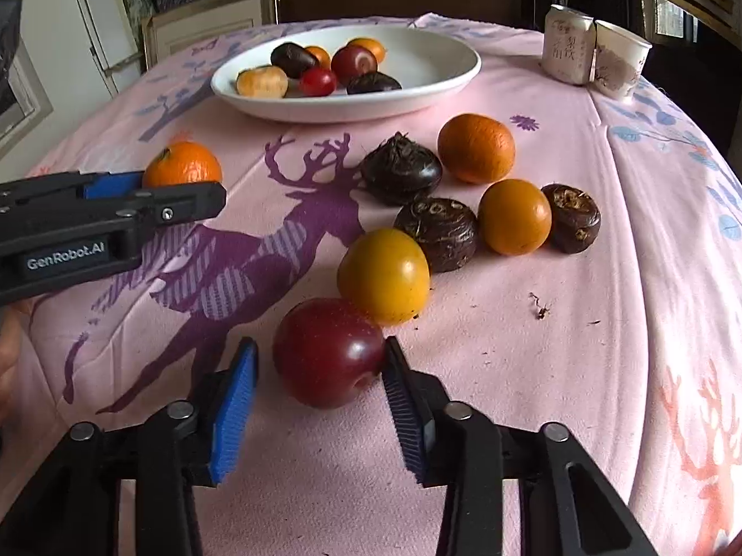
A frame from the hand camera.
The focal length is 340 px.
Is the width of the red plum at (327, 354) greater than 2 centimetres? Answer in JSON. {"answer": true}
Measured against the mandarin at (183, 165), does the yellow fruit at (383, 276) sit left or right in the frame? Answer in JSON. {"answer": "right"}
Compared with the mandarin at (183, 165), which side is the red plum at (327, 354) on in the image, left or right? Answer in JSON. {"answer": "right"}
